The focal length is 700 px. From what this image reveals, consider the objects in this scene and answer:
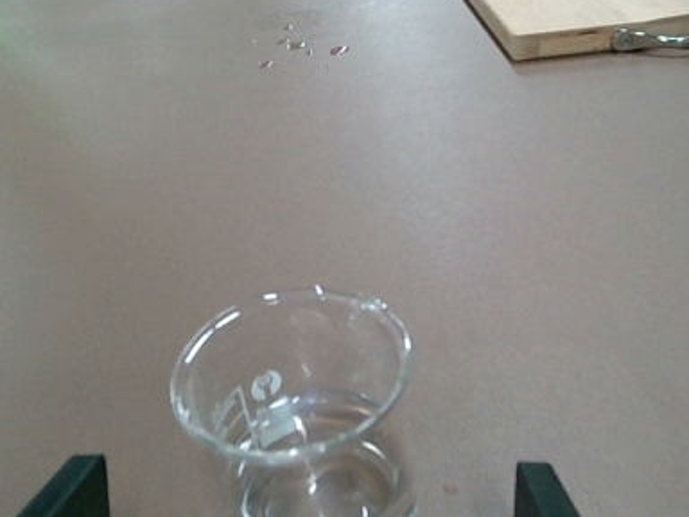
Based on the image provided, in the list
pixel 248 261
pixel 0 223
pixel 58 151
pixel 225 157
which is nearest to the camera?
pixel 248 261

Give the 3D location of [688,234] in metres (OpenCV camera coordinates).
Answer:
(0.128, -0.009, 0.255)

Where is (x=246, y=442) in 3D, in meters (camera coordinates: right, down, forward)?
(-0.024, 0.045, 0.176)

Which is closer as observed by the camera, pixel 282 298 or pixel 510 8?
pixel 282 298

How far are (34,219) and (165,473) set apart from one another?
0.172 metres

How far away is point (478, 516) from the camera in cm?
17.3

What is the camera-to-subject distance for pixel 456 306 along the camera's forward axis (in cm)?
23.6

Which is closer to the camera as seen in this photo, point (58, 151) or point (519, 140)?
point (519, 140)

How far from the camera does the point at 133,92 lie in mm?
439

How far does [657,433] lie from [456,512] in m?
0.059

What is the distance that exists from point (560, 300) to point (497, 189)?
7.6 cm

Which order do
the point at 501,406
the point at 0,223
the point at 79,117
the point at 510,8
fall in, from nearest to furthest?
the point at 501,406, the point at 0,223, the point at 79,117, the point at 510,8

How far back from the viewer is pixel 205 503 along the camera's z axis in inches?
7.30

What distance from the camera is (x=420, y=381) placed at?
211mm

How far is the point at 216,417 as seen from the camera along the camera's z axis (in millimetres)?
179

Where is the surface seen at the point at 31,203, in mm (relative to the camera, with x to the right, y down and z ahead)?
(-148, -26, 331)

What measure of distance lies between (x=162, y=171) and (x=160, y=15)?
11.73 inches

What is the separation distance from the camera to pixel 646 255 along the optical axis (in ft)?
0.809

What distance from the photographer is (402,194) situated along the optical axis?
0.986 ft

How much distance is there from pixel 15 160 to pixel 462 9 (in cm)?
32.3

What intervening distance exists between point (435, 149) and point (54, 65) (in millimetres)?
320

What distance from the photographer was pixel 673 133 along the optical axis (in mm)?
318

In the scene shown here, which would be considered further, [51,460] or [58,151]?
[58,151]
